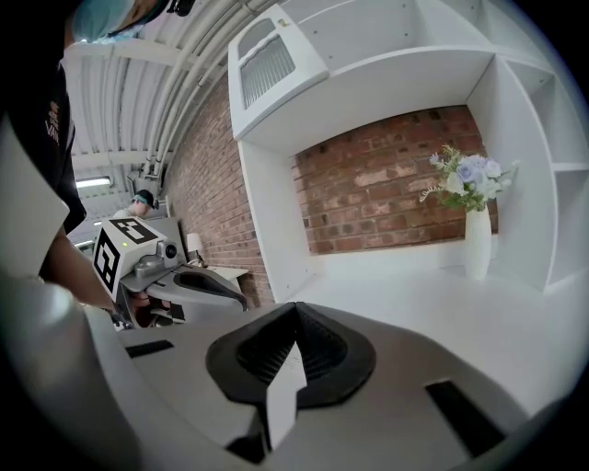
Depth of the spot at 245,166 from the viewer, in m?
That's 0.359 meters.

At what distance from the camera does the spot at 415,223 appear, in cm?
It's 40.7 centimeters away.

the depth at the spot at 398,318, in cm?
About 22.4 centimeters from the camera.

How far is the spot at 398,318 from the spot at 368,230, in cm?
Approximately 34.6 centimeters.

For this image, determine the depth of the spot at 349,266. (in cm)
Roughly 49.6 centimeters.

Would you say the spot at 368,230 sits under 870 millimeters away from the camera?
yep

